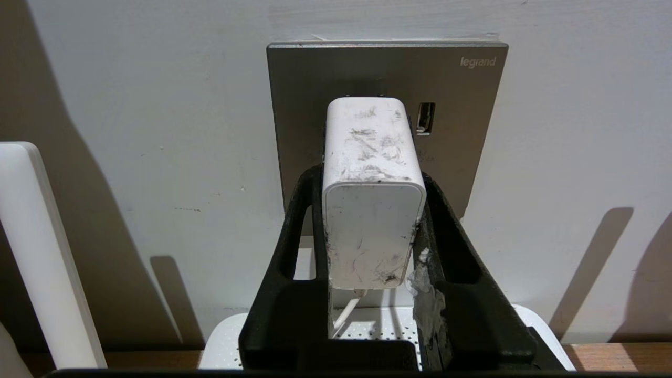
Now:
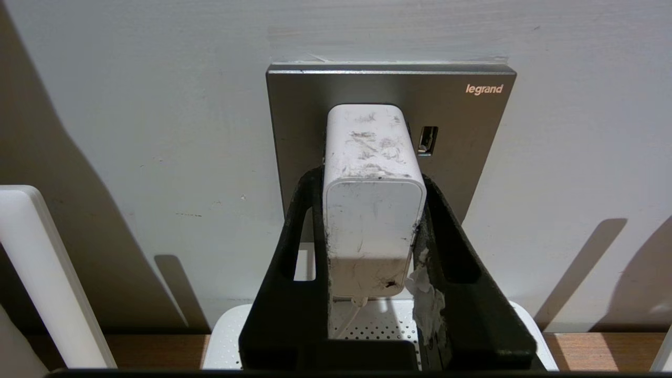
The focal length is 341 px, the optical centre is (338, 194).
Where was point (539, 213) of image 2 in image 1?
[543, 202]
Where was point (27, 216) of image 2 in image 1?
[23, 174]
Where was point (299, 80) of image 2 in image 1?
[298, 55]
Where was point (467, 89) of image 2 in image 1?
[461, 62]
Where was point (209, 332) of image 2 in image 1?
[203, 347]
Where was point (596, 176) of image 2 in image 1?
[596, 160]
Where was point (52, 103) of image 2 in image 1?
[58, 88]
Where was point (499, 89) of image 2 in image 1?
[492, 62]
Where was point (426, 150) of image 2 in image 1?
[424, 130]
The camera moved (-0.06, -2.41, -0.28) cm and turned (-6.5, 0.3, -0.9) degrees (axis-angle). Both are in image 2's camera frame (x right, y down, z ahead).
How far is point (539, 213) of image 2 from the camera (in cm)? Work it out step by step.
Match in image 1: (543, 202)
Lens distortion: small
With the camera's turn undone = (543, 202) rotated by (6.5, -0.3, 0.9) degrees = (541, 166)
Parallax in y = 166 - 213 = -47 px
Pixels from centre = 166 - 194 = -28 px
Depth = (focal length * move down - pixels from centre * move ahead) / parallax = (341 * (-2.41) - (-28) * (-0.28)) / (-47) = (-821.81 - 7.84) / (-47) = -829.65 / (-47) = 17.7 cm
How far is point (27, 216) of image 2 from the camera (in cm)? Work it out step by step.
Match in image 1: (23, 174)
Lens distortion: small
With the camera's turn undone = (23, 174) rotated by (6.5, -0.3, 0.9) degrees = (16, 129)
Parallax in y = 129 - 216 = -87 px
Pixels from centre = 129 - 194 = -65 px
Depth = (focal length * move down - pixels from centre * move ahead) / parallax = (341 * (-2.41) - (-65) * (-0.28)) / (-87) = (-821.81 - 18.2) / (-87) = -840.01 / (-87) = 9.7 cm
